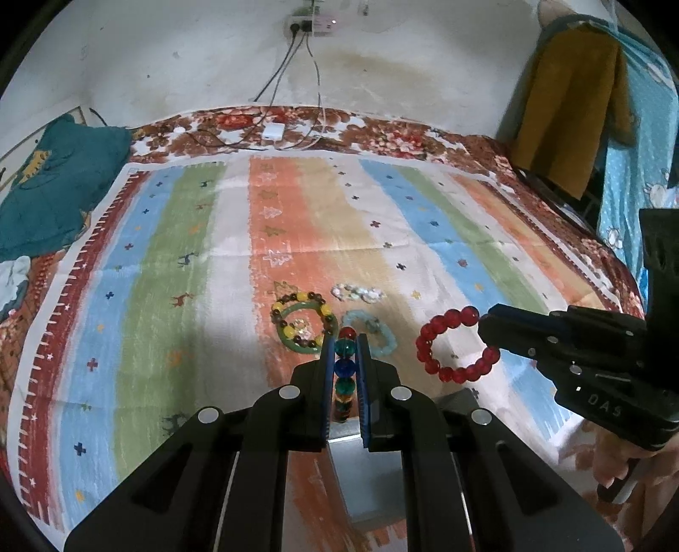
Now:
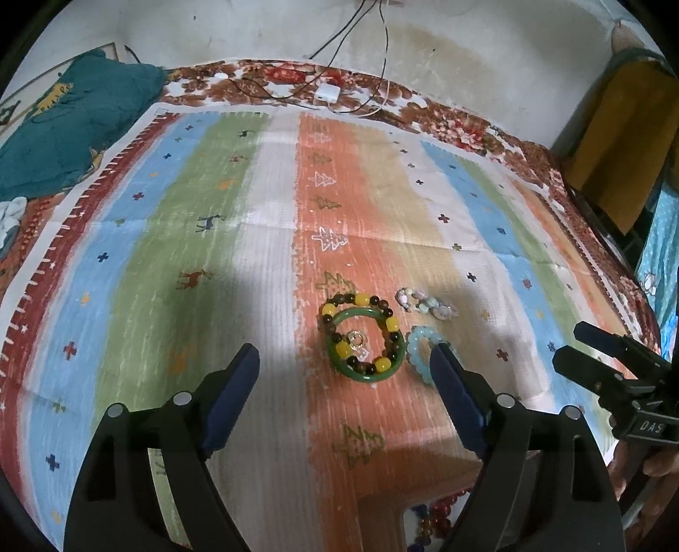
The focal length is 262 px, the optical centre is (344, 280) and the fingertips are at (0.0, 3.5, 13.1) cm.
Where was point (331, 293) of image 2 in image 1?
[280, 295]
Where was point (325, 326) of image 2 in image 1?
[275, 318]
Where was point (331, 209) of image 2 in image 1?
[278, 235]
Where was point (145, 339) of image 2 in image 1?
[150, 347]
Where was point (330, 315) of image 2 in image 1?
[278, 310]
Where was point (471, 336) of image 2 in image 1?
[402, 312]
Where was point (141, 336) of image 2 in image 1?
[147, 346]
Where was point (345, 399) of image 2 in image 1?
[294, 366]
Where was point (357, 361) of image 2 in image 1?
[300, 339]
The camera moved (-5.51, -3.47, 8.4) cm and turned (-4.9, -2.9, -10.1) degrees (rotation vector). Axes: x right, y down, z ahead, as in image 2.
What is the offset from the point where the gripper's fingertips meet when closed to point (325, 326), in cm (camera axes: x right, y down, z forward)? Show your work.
In image 1: (275, 318)
Lens distortion: small
Corrected for the turn = (275, 318) rotated by (4.9, 2.9, 10.1) degrees = (286, 284)
Shift in y = 284 - 326 = -42 px
Pixels from centre = 284 - 280 = 4 px
Depth = (focal length * move down - pixels from centre * move ahead) / shift = (262 * (-3.47) - 4 * 8.4) / (-42) = (-909.14 - 33.6) / (-42) = -942.74 / (-42) = 22.4 cm
Right of the camera = (x - centre x) * depth / focal length = (325 - 344) * 22.4 / 262 = -1.6 cm
Down from the camera = (y - centre y) * depth / focal length = (326 - 280) * 22.4 / 262 = 3.9 cm
Offset = (right, down, depth) - fingertips = (-1.6, 3.9, 22.4) - (0.0, 3.5, 13.1) = (-1.6, 0.4, 9.3) cm
Between the fingers? no
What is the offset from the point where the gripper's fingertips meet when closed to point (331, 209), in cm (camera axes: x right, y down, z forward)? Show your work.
In image 1: (278, 235)
Lens distortion: too large to triangulate
Estimated depth ≈ 33.9 cm
Right of the camera ≈ -1.7 cm
Down from the camera ≈ -9.4 cm
Offset = (right, down, depth) - fingertips = (-1.7, -9.4, 33.9) - (0.0, 3.5, 13.1) = (-1.7, -12.9, 20.8) cm
Between the fingers? no
